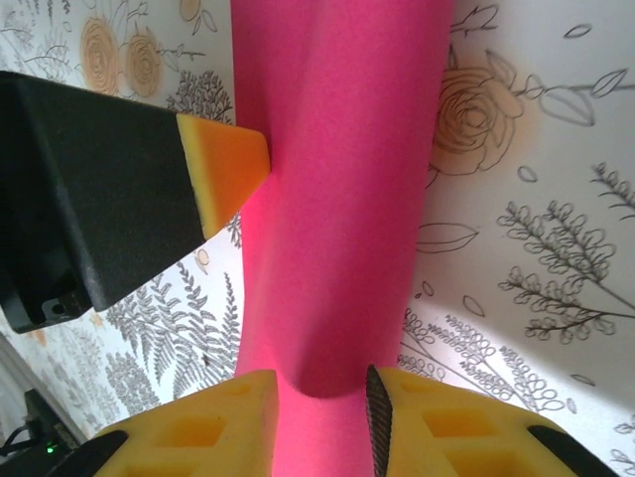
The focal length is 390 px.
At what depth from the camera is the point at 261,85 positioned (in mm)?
132

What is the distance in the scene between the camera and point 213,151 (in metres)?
0.108

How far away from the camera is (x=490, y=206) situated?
9.6cm

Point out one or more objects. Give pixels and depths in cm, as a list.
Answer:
- paper [337,199]: 10.2 cm

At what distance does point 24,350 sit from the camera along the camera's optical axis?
43.2 cm

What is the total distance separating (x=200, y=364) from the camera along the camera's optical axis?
0.199 meters

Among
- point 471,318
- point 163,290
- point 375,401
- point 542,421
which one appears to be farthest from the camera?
point 163,290

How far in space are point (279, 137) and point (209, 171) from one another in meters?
0.032

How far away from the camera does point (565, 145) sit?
0.084 m

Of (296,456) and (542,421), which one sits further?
(296,456)

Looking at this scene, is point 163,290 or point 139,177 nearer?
point 139,177

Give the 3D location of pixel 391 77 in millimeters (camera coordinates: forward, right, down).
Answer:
(91, 17, -38)

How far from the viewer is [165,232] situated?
0.344 ft

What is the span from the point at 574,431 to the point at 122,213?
0.127 m

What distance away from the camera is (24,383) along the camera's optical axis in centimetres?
46.4

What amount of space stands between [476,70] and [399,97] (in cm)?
1.9

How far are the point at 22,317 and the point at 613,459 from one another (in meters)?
0.153

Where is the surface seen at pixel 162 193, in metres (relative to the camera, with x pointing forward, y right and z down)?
(0.102, -0.042, -0.012)
